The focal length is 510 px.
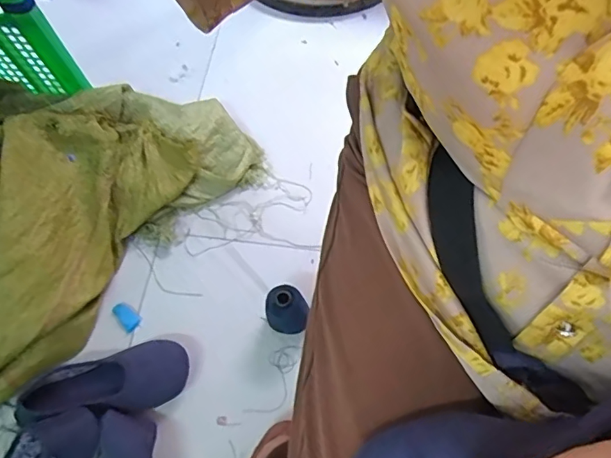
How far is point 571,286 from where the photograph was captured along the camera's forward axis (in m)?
0.26

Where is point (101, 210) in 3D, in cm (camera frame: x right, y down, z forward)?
(-34.5, -3.1, 86.8)

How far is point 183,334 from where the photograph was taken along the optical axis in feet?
2.73

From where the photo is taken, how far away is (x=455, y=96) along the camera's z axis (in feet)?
0.70

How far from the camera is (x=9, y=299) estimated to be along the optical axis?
0.76 metres

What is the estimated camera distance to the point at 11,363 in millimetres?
769

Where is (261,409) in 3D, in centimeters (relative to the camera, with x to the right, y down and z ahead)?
(-6.7, 27.9, 78.4)

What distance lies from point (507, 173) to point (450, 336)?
13.0cm

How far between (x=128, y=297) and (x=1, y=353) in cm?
19.4

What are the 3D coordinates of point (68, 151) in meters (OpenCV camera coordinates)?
(-0.405, -0.132, 0.880)

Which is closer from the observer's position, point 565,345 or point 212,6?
point 565,345

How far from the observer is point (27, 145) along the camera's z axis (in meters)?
0.84

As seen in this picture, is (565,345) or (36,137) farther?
(36,137)

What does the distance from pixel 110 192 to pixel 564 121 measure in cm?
81.3

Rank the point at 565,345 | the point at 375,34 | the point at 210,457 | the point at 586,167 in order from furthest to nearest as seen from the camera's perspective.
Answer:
the point at 375,34
the point at 210,457
the point at 565,345
the point at 586,167

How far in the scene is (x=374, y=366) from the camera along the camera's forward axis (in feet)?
1.03

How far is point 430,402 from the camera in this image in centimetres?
31.4

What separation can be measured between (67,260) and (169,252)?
0.530ft

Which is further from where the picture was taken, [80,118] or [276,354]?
[80,118]

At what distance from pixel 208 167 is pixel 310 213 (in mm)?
205

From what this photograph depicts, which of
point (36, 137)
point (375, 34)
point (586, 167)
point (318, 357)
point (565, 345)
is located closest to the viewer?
point (586, 167)

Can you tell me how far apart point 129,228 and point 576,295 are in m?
0.77

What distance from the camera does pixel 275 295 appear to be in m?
0.74
